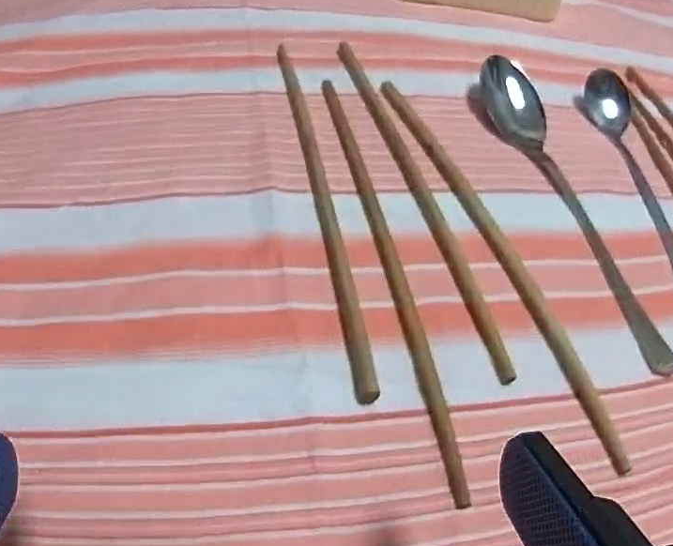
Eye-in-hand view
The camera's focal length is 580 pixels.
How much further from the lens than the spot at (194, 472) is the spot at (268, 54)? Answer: 16.7 cm.
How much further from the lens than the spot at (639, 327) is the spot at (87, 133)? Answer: 3.9 cm.
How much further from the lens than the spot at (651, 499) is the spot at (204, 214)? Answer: 6.3 cm.
